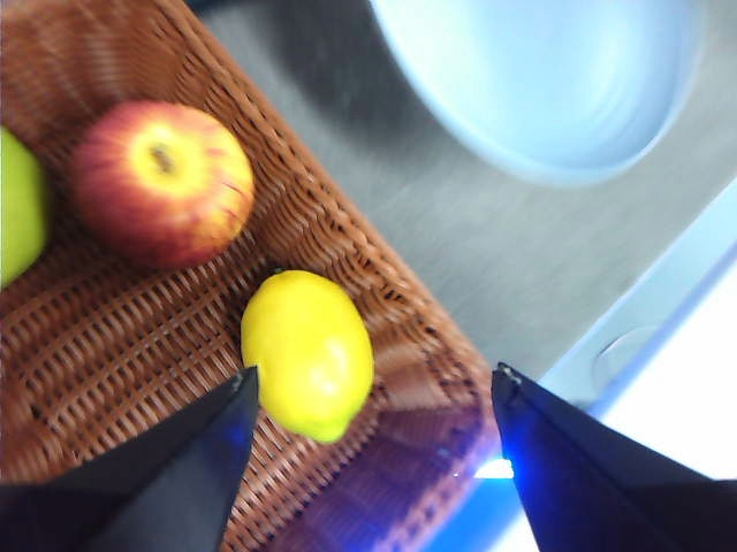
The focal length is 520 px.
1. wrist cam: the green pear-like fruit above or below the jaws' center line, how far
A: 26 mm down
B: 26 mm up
B
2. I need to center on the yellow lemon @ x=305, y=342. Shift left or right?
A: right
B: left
B
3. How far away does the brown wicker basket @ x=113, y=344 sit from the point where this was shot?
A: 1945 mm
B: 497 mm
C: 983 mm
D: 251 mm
D
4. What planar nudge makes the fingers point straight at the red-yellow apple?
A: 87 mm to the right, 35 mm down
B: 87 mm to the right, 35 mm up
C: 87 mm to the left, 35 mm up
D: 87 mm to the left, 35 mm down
C
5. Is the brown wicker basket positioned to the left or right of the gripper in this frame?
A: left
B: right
A
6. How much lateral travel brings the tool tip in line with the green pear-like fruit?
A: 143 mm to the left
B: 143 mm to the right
A
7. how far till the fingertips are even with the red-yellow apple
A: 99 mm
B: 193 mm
A
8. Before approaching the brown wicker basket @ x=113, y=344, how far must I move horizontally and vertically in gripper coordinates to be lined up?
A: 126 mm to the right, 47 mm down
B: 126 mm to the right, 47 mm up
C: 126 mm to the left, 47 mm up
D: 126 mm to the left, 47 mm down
D
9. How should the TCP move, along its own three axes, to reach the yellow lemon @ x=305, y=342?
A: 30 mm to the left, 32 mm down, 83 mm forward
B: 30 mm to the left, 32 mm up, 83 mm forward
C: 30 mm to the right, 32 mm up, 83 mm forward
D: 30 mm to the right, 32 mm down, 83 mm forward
A
